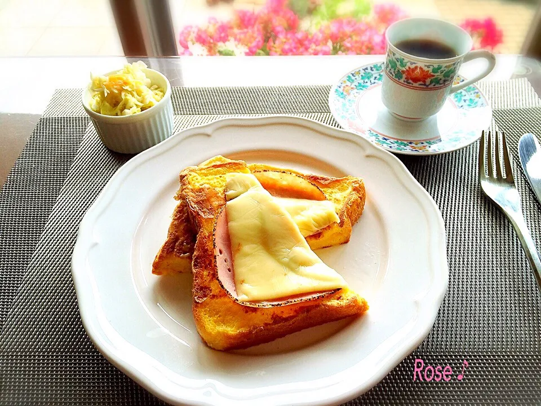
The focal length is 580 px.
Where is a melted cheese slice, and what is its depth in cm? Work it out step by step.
Location: (270, 247)
Edges: (226, 178), (302, 293)
Size in pixels = √((302 − 226)² + (293 − 178)²) = 138 px
Actual size ≈ 9.4 cm
Distance from the camera = focal length × actual size ÷ size in pixels = 580 × 9.4 ÷ 138 = 39.5 cm
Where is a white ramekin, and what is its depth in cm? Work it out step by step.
Location: (137, 123)
Edges: (99, 134), (172, 107)
Size in pixels = √((172 − 99)² + (134 − 107)²) = 78 px
Actual size ≈ 6.8 cm
Distance from the camera = focal length × actual size ÷ size in pixels = 580 × 6.8 ÷ 78 = 50.6 cm
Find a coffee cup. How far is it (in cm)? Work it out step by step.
Location: (425, 66)
Edges: (388, 109), (459, 27)
Size in pixels = √((459 − 388)² + (109 − 27)²) = 108 px
Actual size ≈ 9.6 cm
Distance from the camera = focal length × actual size ÷ size in pixels = 580 × 9.6 ÷ 108 = 51.6 cm
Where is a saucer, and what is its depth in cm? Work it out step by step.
Location: (402, 133)
Edges: (328, 101), (487, 127)
Size in pixels = √((487 − 328)² + (127 − 101)²) = 161 px
Actual size ≈ 14.7 cm
Distance from the camera = focal length × actual size ÷ size in pixels = 580 × 14.7 ÷ 161 = 53.0 cm
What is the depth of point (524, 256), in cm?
43.5
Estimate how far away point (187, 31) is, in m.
0.685
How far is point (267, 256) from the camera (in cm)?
39.0
